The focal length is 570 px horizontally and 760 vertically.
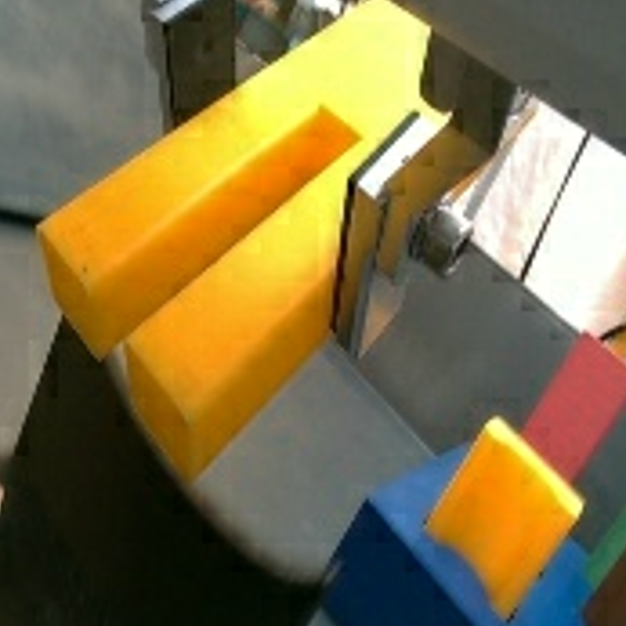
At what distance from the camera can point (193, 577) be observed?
0.169 metres

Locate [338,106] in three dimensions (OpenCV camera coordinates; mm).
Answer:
(6, -39, 145)

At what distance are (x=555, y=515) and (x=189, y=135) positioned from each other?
0.211 metres

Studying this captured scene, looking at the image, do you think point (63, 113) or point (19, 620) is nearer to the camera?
point (19, 620)

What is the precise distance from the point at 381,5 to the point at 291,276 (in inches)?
3.50

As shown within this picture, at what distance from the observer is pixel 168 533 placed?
6.85 inches

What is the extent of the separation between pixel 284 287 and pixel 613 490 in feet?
1.604

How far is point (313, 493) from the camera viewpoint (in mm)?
356

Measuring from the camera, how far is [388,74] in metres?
0.155

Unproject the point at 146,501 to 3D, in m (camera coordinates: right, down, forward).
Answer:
(-0.054, 0.046, 0.178)

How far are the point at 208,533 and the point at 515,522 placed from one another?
170 mm

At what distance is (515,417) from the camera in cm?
54.8

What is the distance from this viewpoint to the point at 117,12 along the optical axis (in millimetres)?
474

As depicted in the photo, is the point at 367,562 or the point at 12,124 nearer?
the point at 367,562

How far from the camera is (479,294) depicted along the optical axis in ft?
1.883

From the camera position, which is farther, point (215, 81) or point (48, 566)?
point (48, 566)

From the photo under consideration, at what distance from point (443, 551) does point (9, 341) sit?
0.228 meters

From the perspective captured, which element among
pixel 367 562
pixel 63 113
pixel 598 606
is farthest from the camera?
pixel 63 113

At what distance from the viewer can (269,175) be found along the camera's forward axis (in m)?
0.138

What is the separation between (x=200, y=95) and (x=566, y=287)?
1.771 ft

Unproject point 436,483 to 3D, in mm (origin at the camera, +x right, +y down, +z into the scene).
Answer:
(72, 76, 340)

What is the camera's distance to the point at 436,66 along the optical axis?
0.332 ft

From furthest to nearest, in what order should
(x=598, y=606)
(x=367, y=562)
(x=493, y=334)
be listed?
(x=493, y=334) → (x=598, y=606) → (x=367, y=562)
